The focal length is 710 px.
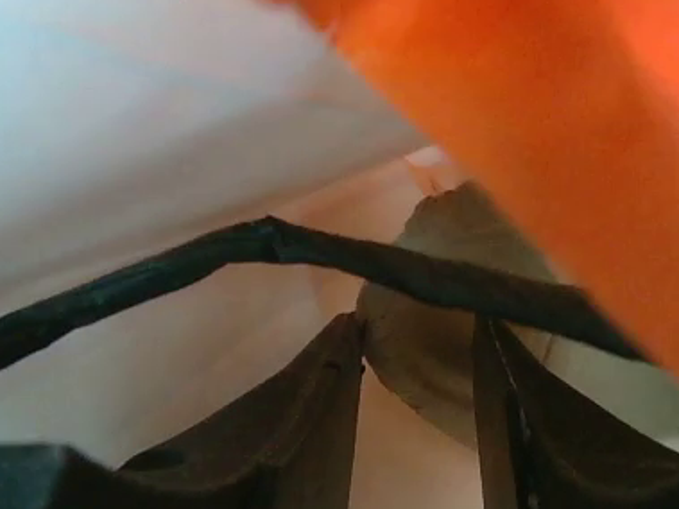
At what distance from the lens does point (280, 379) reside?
0.351 ft

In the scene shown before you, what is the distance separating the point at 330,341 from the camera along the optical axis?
4.93 inches

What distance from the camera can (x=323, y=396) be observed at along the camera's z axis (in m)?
0.099

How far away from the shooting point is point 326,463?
0.323 feet

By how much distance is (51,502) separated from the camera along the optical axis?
0.035 m

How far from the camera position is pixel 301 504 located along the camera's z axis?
0.080 m

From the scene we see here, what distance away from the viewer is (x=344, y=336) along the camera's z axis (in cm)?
13.0

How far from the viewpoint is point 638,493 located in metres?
0.039
